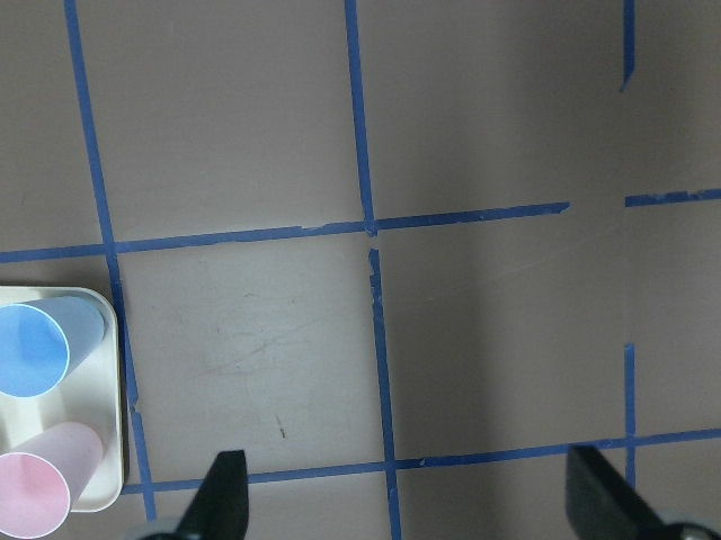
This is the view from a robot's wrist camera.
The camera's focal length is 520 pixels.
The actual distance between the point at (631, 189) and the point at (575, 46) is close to 5 inches.
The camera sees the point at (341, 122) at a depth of 18 inches.
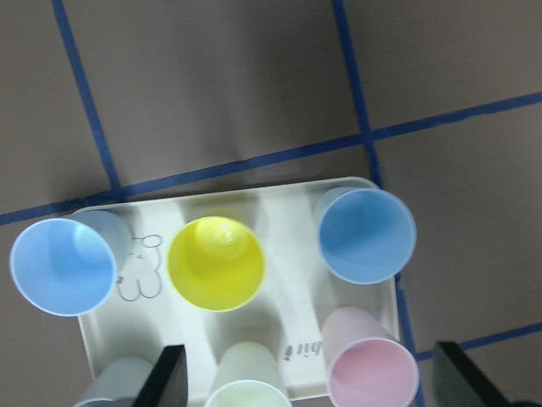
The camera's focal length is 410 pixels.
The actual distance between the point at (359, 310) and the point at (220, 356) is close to 6 inches.
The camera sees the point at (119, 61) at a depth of 14 inches.
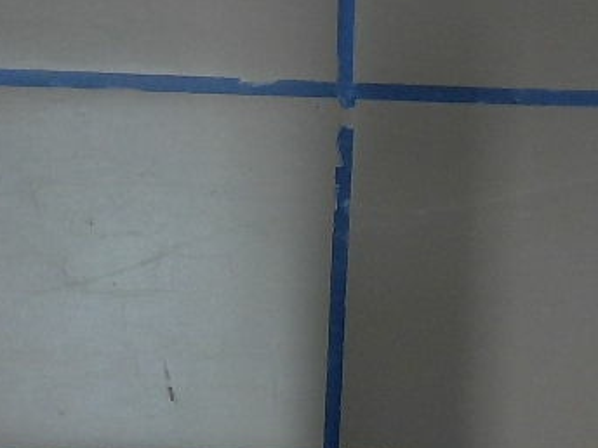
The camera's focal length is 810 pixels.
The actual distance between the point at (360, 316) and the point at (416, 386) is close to 2 inches.
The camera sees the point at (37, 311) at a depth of 19 inches.
